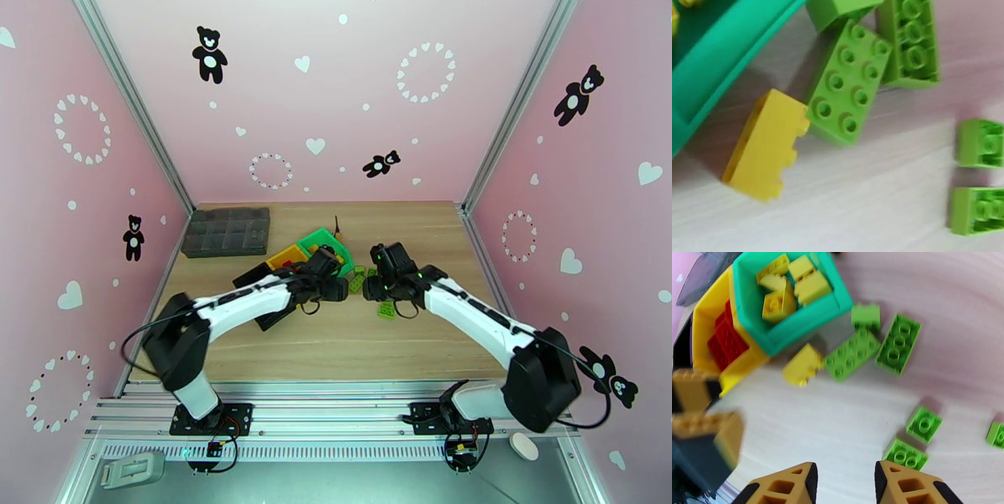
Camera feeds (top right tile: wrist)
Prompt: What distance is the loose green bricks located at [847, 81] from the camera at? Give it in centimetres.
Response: 19.2 centimetres, roughly.

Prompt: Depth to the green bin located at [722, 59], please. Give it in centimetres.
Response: Roughly 14.5 centimetres from the viewpoint.

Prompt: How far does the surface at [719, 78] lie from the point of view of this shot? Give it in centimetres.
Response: 14.7 centimetres, roughly.

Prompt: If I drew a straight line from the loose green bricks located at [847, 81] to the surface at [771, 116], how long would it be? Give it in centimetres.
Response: Looks like 5.1 centimetres.

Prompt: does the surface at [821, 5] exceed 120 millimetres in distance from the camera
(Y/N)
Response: Y

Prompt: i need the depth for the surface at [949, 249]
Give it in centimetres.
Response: 23.9 centimetres or so.

